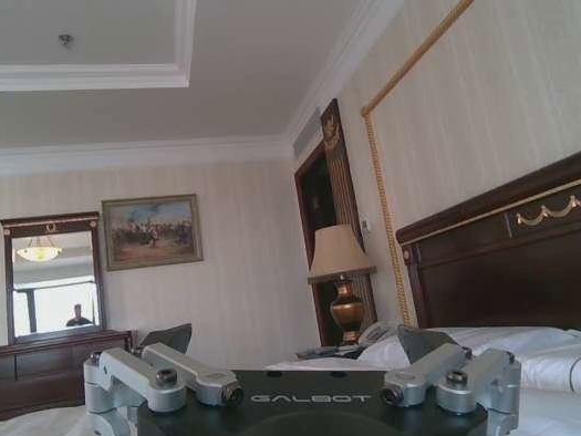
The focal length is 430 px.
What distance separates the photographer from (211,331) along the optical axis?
141.43 inches

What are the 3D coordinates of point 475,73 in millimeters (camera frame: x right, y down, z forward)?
(736, -575, 1765)

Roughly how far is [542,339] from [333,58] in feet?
7.387

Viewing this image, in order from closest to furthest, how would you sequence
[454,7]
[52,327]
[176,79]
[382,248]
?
[454,7] → [382,248] → [176,79] → [52,327]

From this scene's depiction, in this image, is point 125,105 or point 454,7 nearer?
point 454,7

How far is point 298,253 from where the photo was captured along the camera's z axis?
396.1cm

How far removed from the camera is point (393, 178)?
95.70 inches

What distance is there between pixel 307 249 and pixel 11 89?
2.534 metres

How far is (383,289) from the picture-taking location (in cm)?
264.1

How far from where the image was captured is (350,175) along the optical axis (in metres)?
2.976

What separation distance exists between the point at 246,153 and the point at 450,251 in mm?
2529

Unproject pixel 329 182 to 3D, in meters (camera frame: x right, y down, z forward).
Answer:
(0.320, -0.295, 3.622)

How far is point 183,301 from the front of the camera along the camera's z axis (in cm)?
359.2

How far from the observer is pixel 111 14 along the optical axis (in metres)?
2.409

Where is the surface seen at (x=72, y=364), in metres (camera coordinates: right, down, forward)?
(-1.486, 1.001, 2.853)

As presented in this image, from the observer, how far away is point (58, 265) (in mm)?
3370

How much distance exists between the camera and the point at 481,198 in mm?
1715

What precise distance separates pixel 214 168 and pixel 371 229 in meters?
1.782

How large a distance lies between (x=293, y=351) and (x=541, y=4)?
3.033 m

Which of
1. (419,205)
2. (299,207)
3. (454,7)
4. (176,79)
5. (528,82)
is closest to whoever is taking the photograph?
(528,82)

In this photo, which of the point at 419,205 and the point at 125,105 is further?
the point at 125,105

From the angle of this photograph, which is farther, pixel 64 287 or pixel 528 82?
pixel 64 287

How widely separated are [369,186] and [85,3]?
1.888m
